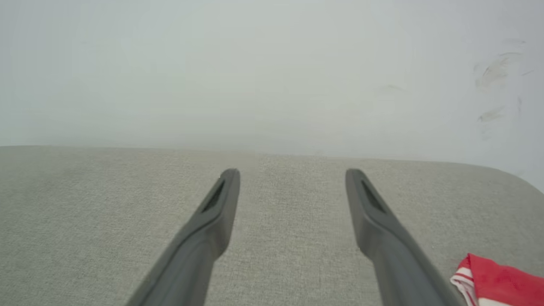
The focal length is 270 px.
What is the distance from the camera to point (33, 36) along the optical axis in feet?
2.003

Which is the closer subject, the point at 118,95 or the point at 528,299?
the point at 528,299

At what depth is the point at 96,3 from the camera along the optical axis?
0.549 meters

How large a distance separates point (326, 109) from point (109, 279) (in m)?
0.471

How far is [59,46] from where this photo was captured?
2.002 ft

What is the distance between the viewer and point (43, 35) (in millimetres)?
604

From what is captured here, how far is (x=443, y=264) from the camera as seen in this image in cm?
23.9

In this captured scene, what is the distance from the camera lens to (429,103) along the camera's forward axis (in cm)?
52.8

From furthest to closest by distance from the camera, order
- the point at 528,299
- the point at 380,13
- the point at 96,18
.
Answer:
the point at 96,18
the point at 380,13
the point at 528,299

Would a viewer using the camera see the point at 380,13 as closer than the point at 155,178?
No

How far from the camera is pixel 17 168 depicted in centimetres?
44.9

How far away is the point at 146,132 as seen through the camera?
0.682 metres

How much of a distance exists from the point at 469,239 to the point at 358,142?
35.3 cm

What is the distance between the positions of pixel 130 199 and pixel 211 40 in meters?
0.352

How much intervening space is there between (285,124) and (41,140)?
2.286ft

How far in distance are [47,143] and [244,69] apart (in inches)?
24.79

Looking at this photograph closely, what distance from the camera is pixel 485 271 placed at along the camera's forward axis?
0.212m

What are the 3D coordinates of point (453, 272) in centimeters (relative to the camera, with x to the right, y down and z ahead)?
(16.9, 11.1, 23.0)

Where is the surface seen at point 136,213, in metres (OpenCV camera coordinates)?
(-0.162, 0.071, 0.322)

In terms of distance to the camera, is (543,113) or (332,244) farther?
(543,113)

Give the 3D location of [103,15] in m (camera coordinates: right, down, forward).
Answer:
(-0.344, -0.281, 0.559)

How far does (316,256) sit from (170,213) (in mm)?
178

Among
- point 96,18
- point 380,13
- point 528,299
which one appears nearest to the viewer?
point 528,299
